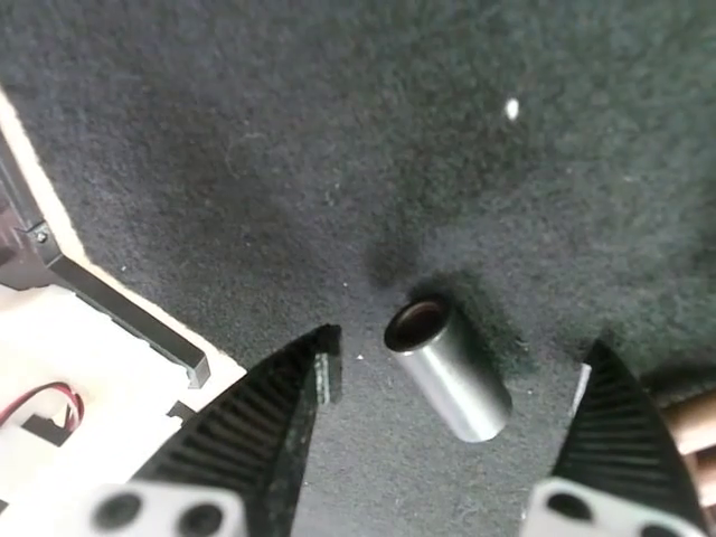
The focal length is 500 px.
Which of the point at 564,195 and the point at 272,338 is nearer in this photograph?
the point at 564,195

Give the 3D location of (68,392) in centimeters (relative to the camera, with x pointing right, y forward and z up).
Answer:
(-10.5, 17.7, -4.3)

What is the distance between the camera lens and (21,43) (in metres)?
0.115

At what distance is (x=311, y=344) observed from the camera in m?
0.121

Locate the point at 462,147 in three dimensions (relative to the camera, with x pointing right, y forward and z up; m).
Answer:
(0.016, 0.089, 0.022)

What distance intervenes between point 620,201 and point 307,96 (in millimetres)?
59

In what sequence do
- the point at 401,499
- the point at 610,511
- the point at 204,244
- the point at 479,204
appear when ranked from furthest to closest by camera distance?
the point at 401,499 > the point at 204,244 > the point at 479,204 > the point at 610,511

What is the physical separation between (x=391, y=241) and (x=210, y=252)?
0.185ft

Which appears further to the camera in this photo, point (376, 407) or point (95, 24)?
point (376, 407)

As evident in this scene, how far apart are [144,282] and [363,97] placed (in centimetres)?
10.7

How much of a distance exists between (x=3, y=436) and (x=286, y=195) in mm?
131

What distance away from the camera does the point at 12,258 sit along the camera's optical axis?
0.165m

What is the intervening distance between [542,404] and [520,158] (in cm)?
6.8

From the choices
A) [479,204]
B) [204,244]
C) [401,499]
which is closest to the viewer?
[479,204]

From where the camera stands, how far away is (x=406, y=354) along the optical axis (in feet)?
0.369

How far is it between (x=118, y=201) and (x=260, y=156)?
0.056 m

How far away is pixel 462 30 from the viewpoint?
3.02 inches

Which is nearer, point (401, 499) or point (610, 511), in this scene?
point (610, 511)

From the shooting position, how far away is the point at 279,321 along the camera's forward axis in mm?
148

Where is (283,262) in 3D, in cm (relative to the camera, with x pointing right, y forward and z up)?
(-2.2, 12.9, 0.2)

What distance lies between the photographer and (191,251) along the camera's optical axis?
0.466ft

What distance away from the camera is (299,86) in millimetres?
94

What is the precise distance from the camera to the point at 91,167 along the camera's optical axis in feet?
0.442
